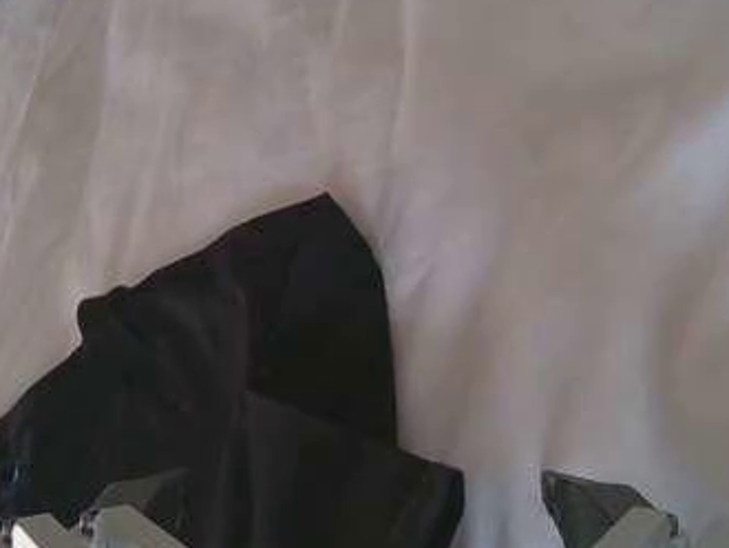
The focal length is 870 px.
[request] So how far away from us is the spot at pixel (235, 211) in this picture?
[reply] roughly 41.1 centimetres
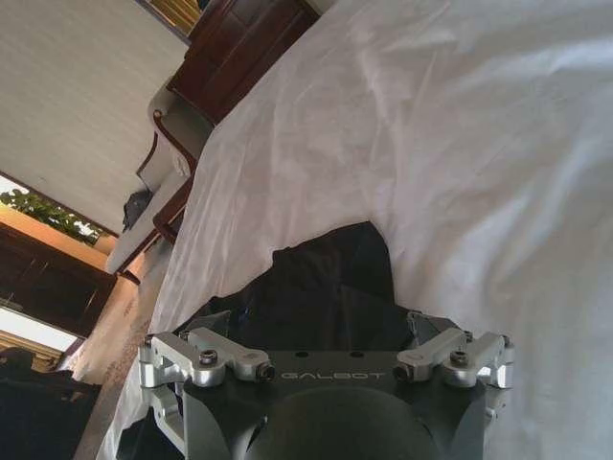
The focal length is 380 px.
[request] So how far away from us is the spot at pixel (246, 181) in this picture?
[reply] roughly 86.4 centimetres
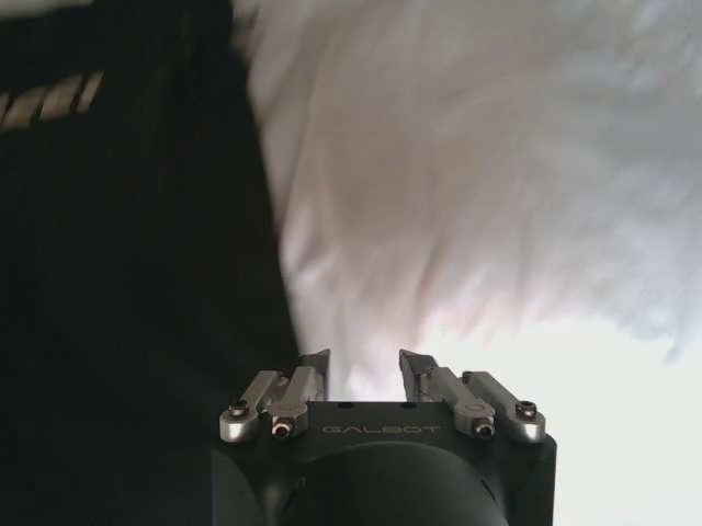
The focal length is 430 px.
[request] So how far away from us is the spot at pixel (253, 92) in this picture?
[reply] roughly 39.8 centimetres
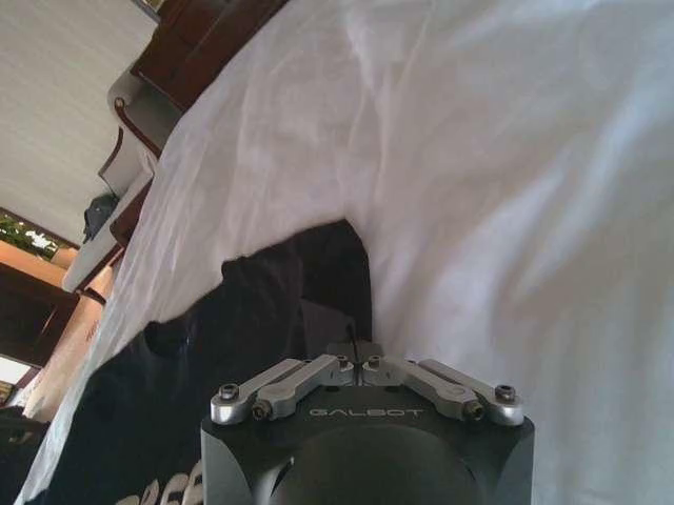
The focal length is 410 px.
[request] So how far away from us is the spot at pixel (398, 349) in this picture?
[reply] roughly 26.4 centimetres
